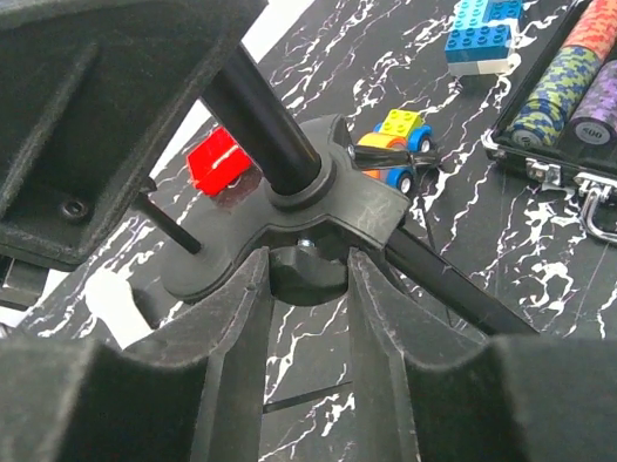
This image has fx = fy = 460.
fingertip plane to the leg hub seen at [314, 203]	1.4 cm
